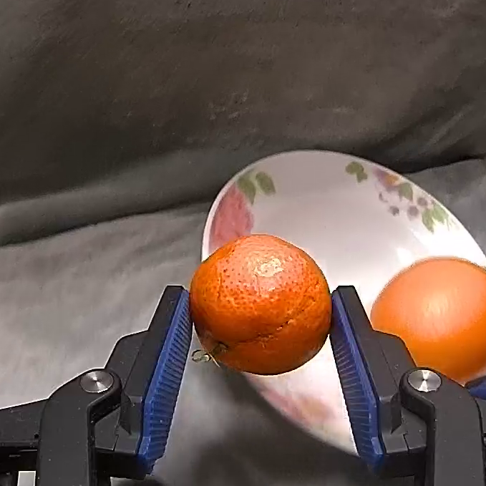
1. Which way should I slide the crop box to centre the large smooth orange near (441, 318), left or right? Format: JSON
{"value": "right"}
2. When the large smooth orange near (441, 318) is pulled away from the rough-skinned mandarin near (260, 314), which side of the large smooth orange near (441, 318) goes last, left or right? Format: JSON
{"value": "left"}
3. Leaving out the nearer of the large smooth orange near (441, 318) and the rough-skinned mandarin near (260, 314) to the camera, is the rough-skinned mandarin near (260, 314) the one left? Format: JSON
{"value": "no"}
